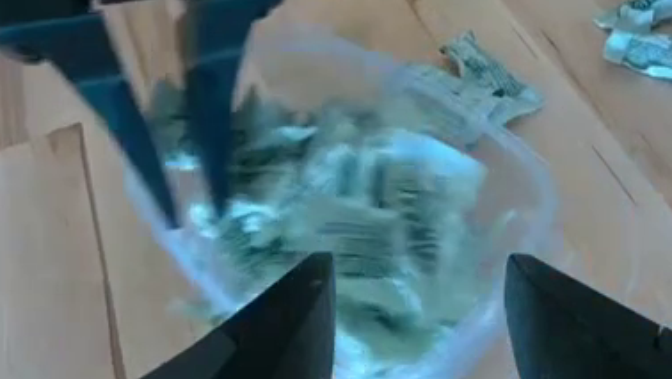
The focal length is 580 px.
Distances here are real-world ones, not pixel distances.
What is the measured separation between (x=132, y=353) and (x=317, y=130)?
0.350 ft

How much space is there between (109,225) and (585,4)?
0.26m

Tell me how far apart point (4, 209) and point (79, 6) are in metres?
0.13

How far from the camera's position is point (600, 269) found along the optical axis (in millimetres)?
216

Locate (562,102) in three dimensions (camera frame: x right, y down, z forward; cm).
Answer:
(10.5, -4.0, 26.0)

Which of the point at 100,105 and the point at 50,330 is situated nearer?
the point at 100,105

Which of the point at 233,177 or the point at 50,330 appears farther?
the point at 50,330

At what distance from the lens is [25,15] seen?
0.16 meters

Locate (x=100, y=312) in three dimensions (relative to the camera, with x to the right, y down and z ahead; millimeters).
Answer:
(-90, 47, 227)

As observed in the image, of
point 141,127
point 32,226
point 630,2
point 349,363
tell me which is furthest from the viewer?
point 630,2

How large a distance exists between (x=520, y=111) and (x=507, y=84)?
16 millimetres

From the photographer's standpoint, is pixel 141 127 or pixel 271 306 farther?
pixel 141 127

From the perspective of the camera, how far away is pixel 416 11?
0.989 ft

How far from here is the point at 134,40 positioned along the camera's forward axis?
309mm

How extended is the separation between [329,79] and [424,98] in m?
0.05

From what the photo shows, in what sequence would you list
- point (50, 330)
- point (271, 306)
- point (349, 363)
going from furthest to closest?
point (50, 330), point (349, 363), point (271, 306)

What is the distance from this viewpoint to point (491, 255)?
22.2cm

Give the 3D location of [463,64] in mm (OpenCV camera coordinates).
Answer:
(60, -59, 268)

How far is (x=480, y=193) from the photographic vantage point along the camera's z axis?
23.9 centimetres

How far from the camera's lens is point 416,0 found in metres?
0.31

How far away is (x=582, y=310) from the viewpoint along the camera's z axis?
78 mm

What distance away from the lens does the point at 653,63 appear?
258 mm

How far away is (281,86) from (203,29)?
10.4cm
